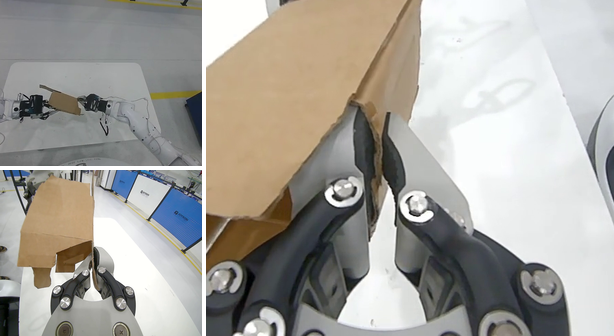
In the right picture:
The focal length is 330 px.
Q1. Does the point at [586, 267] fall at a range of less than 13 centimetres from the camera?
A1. No

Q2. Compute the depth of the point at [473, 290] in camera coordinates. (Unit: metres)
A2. 0.072 metres

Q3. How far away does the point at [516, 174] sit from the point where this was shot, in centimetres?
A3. 32.8 centimetres

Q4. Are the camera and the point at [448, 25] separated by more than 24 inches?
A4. No

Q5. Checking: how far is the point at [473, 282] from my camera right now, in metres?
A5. 0.073 metres

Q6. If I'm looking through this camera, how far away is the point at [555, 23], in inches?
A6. 46.4 inches

